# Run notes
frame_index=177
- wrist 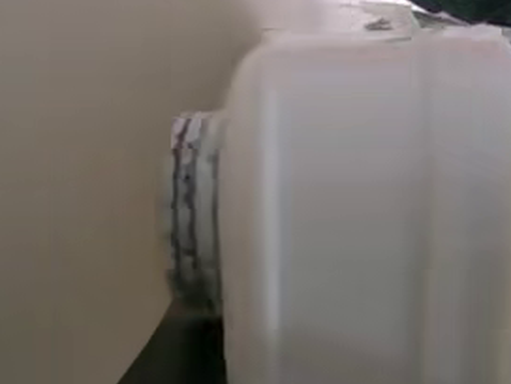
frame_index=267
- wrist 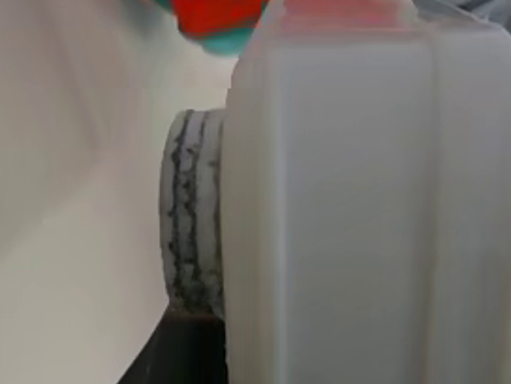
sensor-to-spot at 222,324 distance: 7.2 cm
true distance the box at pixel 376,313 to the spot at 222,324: 2.1 cm
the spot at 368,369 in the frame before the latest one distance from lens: 6.0 cm
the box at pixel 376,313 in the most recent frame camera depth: 5.6 cm
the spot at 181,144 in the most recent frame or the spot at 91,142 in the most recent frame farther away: the spot at 91,142 in the most recent frame
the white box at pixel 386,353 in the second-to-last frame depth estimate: 6.0 cm
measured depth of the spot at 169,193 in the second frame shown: 7.0 cm
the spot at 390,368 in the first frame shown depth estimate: 6.0 cm
